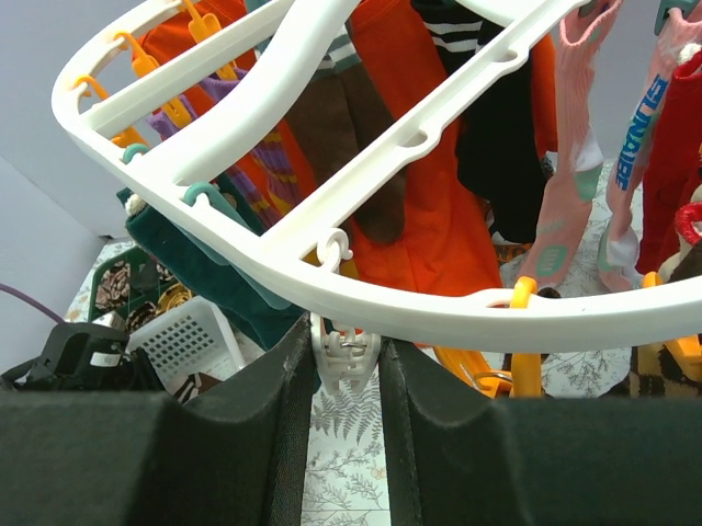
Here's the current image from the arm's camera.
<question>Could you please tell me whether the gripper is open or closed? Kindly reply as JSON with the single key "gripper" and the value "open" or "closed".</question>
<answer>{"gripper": "closed"}</answer>
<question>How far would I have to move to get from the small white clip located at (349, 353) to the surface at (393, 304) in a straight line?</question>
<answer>0.030 metres</answer>
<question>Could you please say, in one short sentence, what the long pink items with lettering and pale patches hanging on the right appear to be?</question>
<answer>They appear to be a pair of socks.</answer>
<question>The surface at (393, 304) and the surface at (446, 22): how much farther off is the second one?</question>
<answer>0.283 metres</answer>
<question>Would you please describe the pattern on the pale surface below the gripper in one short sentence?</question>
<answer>It has a printed pattern of leaves and thin branches.</answer>
